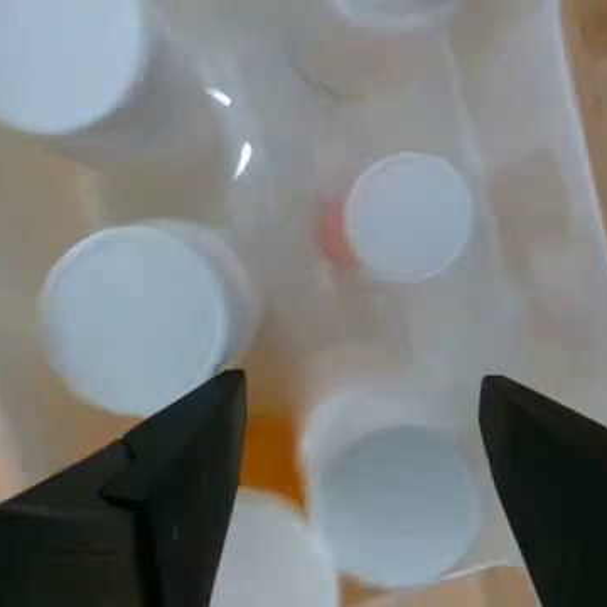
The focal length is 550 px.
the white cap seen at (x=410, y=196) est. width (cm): 2.7
